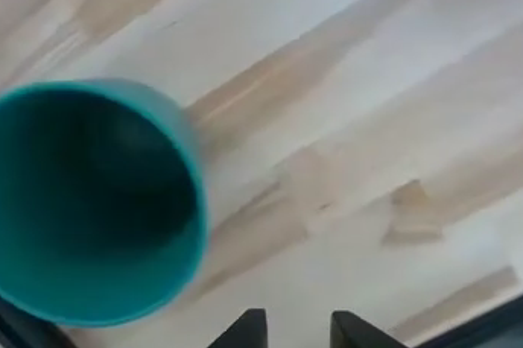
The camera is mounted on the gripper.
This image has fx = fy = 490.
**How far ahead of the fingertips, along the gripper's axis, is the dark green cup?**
approximately 4.5 inches

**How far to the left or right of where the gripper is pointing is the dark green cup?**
3.5 inches to the left

